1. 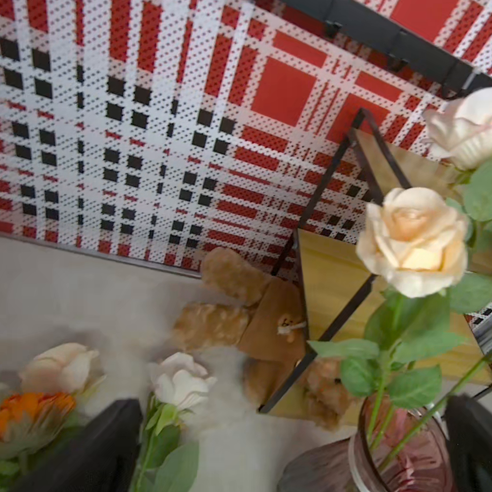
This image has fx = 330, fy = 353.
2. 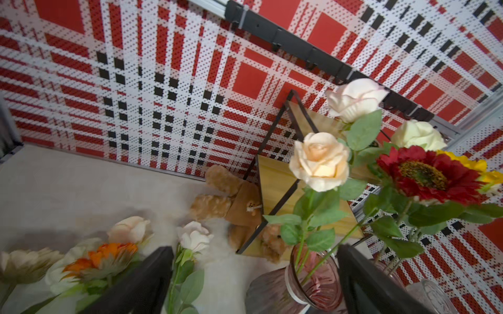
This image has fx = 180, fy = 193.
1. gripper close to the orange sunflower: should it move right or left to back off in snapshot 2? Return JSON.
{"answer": "right"}
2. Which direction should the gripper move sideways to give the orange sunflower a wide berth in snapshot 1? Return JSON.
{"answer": "right"}
